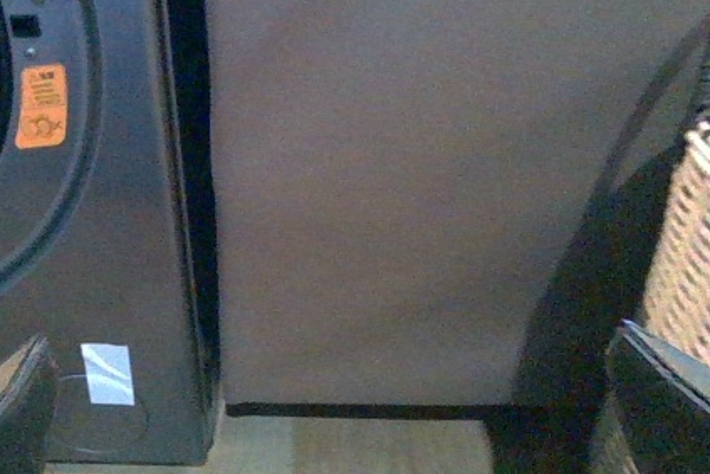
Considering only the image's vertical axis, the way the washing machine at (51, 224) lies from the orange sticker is down.
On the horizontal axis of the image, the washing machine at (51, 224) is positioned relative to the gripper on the left.
